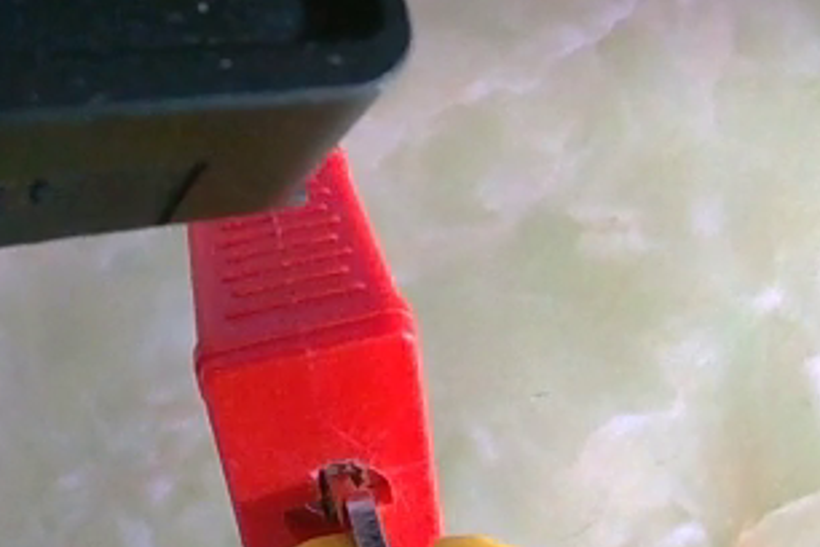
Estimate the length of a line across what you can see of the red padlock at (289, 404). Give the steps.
True size ≈ 2.0 cm
Endpoints: (213, 424), (421, 372)
Size in the image = √((421 − 213)² + (424 − 372)²) = 214 px
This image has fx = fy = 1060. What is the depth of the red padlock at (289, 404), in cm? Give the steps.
Distance = focal length × true size ÷ size in the image = 1060 × 2.0 ÷ 214 = 9.9 cm
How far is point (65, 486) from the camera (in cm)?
26.3
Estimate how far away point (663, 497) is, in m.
0.234
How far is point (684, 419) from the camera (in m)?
0.236
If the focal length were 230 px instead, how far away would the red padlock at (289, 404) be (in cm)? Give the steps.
Distance = focal length × true size ÷ size in the image = 230 × 2.0 ÷ 214 = 2.1 cm
